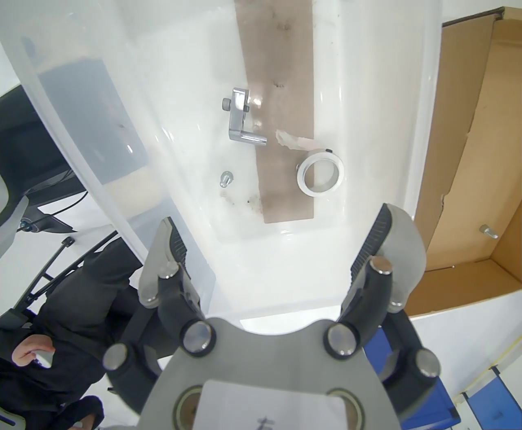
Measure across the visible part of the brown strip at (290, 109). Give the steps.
Physical size ≈ 5.9 cm
Opposite edges: (250, 111), (314, 109)
Size in pixels = sqrt((314 - 250)^2 + (111 - 109)^2) = 64 px
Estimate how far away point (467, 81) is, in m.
0.135
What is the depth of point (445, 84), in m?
0.155
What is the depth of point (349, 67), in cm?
16.5
